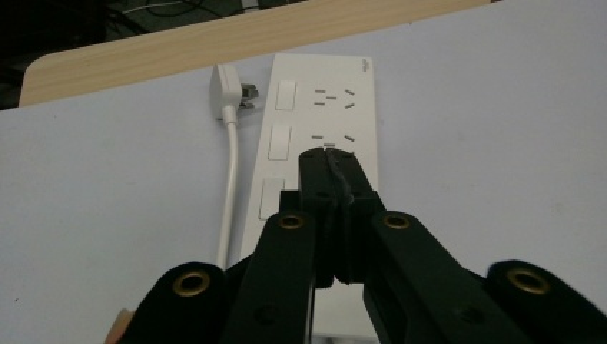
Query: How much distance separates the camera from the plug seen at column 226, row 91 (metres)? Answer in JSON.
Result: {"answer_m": 0.240}
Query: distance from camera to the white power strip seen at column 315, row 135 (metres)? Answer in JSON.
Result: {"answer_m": 0.230}
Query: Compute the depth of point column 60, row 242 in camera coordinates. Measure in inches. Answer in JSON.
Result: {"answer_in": 8.6}
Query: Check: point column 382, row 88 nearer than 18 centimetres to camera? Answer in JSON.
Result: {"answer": false}
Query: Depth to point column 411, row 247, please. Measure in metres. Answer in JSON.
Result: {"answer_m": 0.066}
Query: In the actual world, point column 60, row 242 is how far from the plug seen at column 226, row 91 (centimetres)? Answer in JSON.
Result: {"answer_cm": 16.1}
